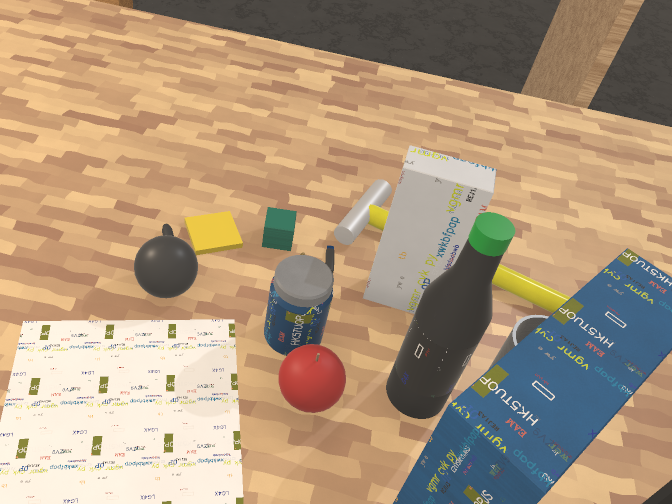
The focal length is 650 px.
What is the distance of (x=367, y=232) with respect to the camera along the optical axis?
801mm

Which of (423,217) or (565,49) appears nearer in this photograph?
(423,217)

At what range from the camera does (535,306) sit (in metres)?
0.761

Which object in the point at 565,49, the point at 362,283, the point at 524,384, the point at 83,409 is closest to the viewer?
the point at 524,384

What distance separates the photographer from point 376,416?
2.046 ft

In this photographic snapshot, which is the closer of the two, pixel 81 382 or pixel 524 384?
pixel 524 384

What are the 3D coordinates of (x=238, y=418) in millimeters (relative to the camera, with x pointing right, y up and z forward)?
(-90, -155, 596)

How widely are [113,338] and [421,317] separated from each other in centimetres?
30.5

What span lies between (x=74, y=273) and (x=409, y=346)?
36.5 centimetres

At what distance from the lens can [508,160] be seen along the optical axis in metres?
0.957

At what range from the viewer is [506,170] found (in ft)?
3.081

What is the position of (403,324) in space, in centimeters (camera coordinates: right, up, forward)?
(7.3, -7.9, 70.9)

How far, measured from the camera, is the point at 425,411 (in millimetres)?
620

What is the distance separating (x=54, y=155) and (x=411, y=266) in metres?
0.475

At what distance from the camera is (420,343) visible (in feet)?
1.847

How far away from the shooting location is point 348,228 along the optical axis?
761mm

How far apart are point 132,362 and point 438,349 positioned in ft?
0.957
